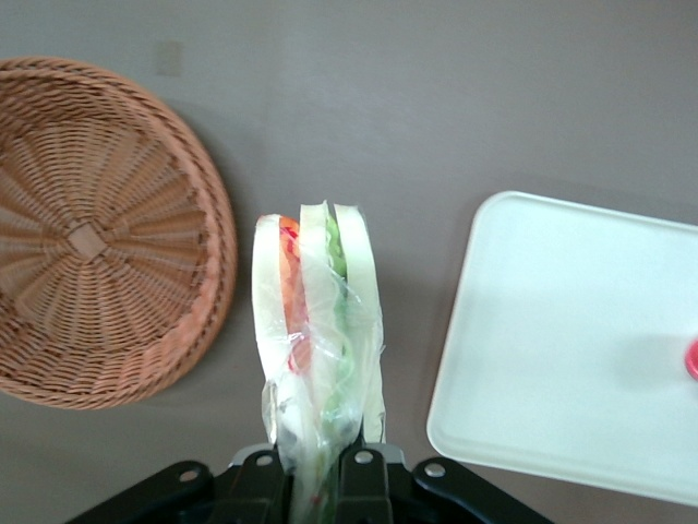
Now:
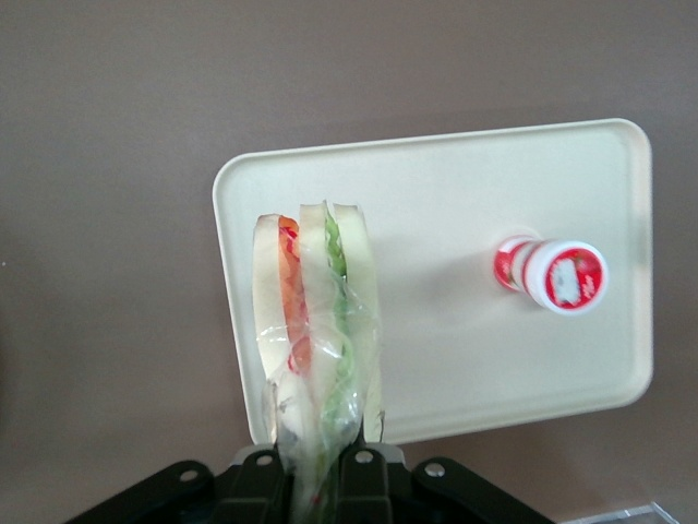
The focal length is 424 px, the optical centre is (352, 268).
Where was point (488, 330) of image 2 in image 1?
[659, 406]
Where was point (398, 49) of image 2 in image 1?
[676, 139]
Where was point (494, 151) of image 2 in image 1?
out of view
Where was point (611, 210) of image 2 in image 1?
out of view
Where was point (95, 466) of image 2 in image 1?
hidden
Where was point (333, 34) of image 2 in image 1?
[623, 110]
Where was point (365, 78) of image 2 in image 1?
[637, 156]
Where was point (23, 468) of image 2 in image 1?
[234, 387]
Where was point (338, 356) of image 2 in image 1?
moved
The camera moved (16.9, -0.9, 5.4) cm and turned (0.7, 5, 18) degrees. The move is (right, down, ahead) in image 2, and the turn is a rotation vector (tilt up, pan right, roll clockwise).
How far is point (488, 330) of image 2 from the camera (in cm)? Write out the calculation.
Match in image 1: (659, 406)
Lens distortion: small
Corrected for the turn = (659, 406) rotated by (-0.7, -5, -18) degrees = (633, 313)
Parallax in x = 633 - 488 = 145 px
Pixels from centre = 633 - 352 = 281 px
Depth = (focal length * move right - pixels from centre * move ahead) / parallax = (424 * 16.9 - 281 * 5.4) / 145 = (7165.6 - 1517.4) / 145 = 5648.2 / 145 = 39.0 cm
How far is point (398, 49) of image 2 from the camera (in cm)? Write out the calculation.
Match in image 1: (676, 139)
Lens distortion: small
Corrected for the turn = (676, 139) rotated by (-0.7, -5, -18) degrees = (570, 69)
Parallax in x = 570 - 398 = 172 px
Pixels from centre = 570 - 352 = 218 px
Depth = (focal length * move right - pixels from centre * move ahead) / parallax = (424 * 16.9 - 218 * 5.4) / 172 = (7165.6 - 1177.2) / 172 = 5988.4 / 172 = 34.8 cm
